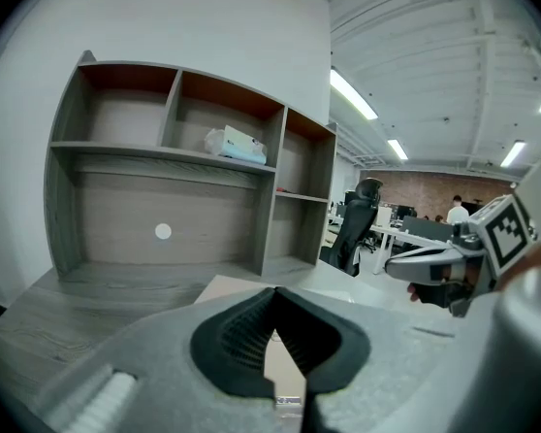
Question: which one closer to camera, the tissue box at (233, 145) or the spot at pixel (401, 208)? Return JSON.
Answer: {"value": "tissue box at (233, 145)"}

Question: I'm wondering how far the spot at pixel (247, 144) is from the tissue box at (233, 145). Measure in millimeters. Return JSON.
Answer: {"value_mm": 53}

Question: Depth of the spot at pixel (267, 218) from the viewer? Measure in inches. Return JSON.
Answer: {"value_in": 17.4}

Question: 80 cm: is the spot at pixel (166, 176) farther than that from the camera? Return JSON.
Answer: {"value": false}

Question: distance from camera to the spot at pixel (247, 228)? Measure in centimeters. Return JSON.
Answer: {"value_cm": 54.5}

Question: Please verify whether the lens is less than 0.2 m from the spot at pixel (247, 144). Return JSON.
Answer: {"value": false}

